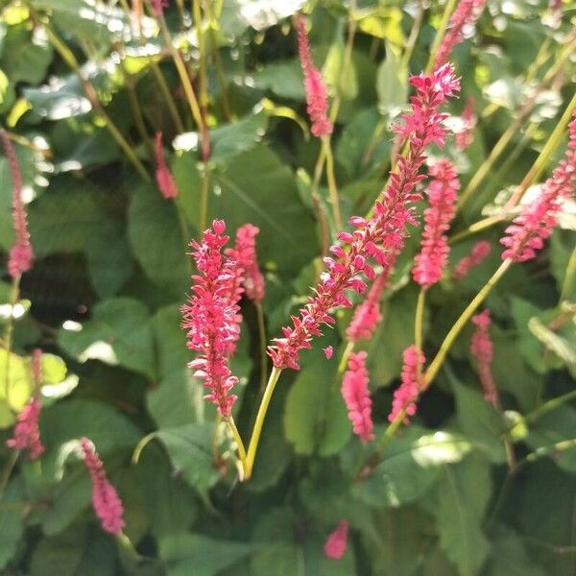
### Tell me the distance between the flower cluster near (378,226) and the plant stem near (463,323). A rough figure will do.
about 170 mm

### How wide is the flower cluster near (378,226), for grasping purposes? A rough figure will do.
about 15 mm

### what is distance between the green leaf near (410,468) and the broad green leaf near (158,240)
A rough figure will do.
about 171 mm

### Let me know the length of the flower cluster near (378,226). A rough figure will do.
about 88 mm

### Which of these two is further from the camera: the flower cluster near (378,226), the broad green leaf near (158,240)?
the broad green leaf

